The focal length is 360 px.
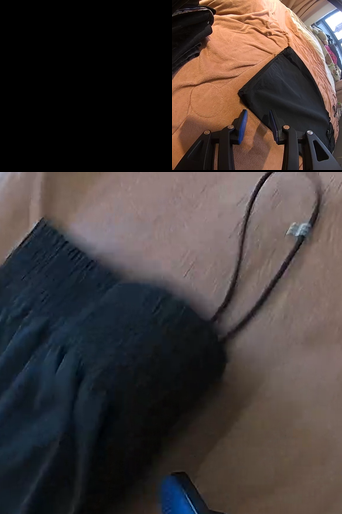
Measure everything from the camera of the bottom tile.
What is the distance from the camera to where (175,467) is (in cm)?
14.5

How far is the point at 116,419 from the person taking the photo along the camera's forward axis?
0.13 meters

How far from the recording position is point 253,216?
189 millimetres

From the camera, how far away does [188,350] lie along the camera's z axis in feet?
0.47

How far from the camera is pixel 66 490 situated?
0.13 metres

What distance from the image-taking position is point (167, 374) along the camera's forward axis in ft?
0.45

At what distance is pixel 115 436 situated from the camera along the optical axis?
13.1 centimetres

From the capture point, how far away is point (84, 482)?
0.12 m
